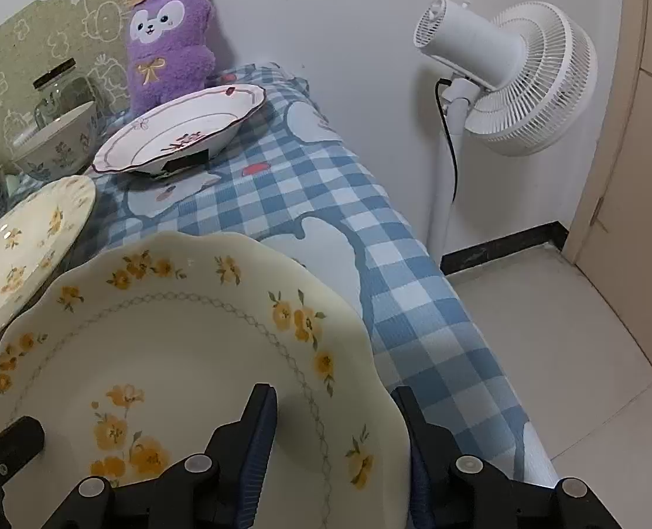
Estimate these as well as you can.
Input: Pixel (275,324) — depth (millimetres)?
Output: 131 millimetres
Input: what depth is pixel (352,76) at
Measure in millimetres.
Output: 599 millimetres
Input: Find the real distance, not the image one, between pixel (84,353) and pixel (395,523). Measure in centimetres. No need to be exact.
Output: 16 centimetres
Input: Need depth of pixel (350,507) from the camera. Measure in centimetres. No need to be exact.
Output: 8 centimetres
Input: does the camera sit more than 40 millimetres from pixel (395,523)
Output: Yes
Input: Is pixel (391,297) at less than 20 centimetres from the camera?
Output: Yes
